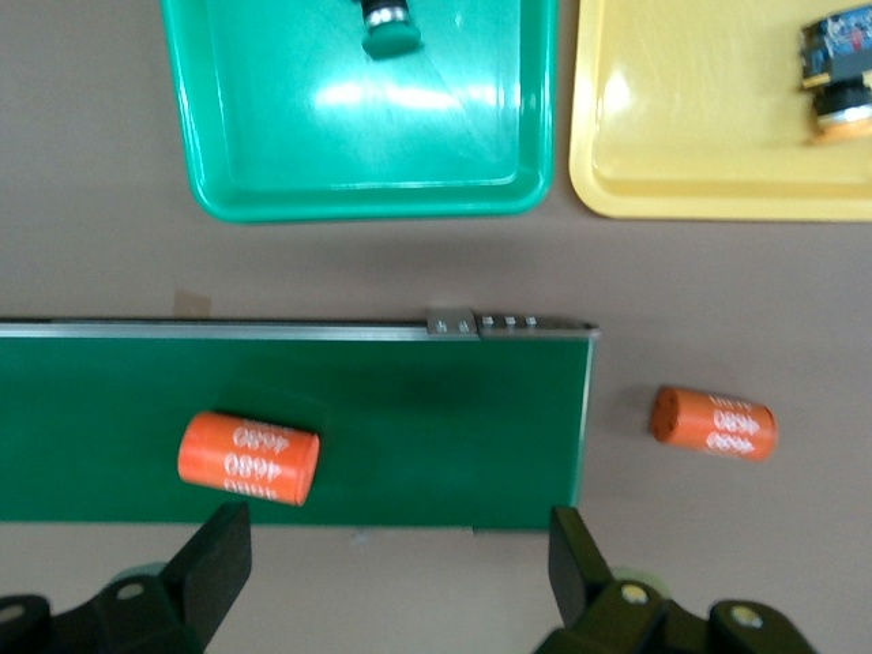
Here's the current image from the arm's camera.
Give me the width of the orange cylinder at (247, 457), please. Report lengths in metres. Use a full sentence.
The true width of the orange cylinder at (247, 457) is 0.051 m.
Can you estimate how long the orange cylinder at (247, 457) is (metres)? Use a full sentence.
Tip to tip, the orange cylinder at (247, 457) measures about 0.091 m.
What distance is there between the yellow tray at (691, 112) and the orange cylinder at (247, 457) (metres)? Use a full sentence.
The yellow tray at (691, 112) and the orange cylinder at (247, 457) sit about 0.388 m from each other.
